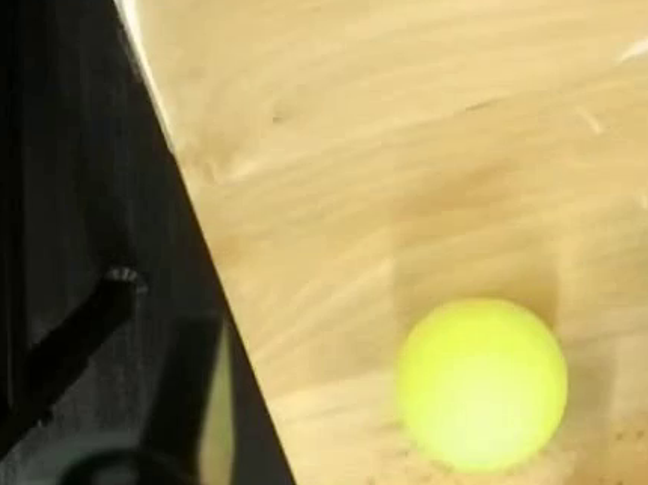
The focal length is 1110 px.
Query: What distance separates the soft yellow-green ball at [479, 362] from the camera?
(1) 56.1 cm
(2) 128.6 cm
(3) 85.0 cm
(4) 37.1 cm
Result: 4
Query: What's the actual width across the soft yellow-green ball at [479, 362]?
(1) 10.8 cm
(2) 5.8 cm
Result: 2
